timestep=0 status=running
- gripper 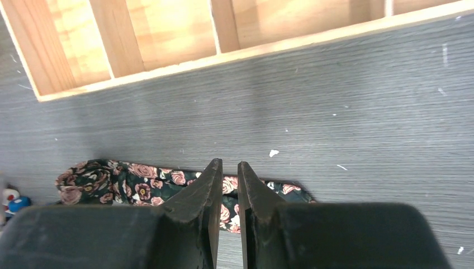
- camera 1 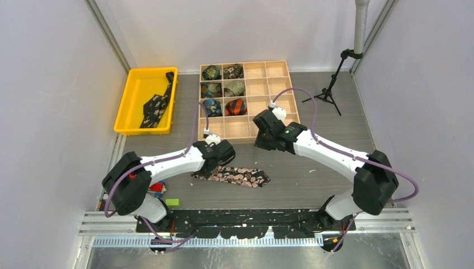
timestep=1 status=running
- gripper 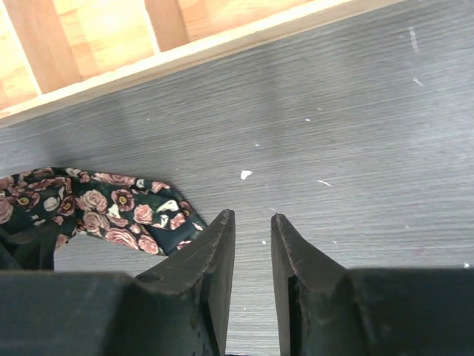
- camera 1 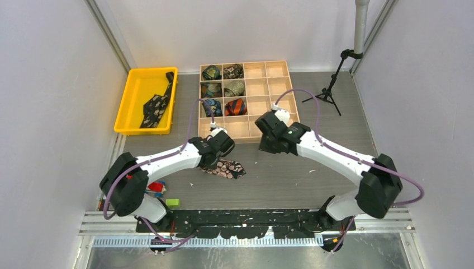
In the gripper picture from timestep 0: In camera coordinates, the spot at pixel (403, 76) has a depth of 7.4 in.
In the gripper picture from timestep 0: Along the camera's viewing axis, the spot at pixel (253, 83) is 8.9 in out.
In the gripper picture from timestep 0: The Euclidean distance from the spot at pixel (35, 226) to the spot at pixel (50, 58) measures 12.5 in.
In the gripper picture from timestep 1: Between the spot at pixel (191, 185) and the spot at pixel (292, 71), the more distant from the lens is the spot at pixel (191, 185).
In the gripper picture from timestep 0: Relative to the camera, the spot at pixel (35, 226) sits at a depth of 1.3 in.
